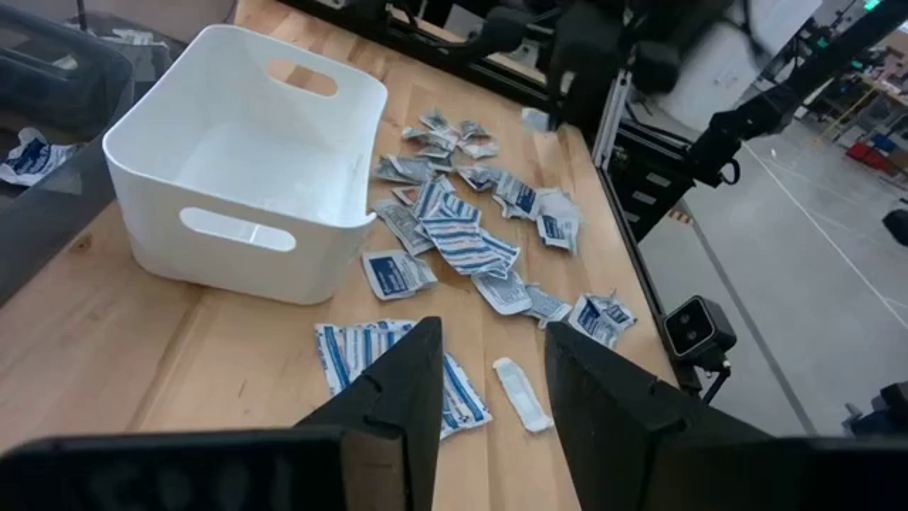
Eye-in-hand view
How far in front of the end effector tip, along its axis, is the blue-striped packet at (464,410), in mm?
144 mm.
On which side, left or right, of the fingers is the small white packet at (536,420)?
Right.
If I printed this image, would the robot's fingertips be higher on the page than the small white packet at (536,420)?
Yes.
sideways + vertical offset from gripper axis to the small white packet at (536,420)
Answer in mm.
Right: 43 mm, down: 153 mm.
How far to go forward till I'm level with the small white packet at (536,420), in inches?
6.2 in.
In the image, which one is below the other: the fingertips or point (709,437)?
Point (709,437).
